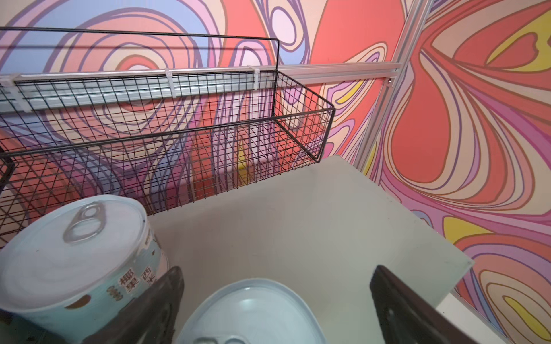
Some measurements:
**For this image, is the camera closer to the point at (80, 33) or not, when compared with the point at (188, 171)? (Y/N)**
Y

**distance from camera to the point at (437, 72) in inches? Roughly is fine. Number only.**
19

**From the camera, how far is the point at (484, 54) in inches? Roughly is fine. Number only.**
16

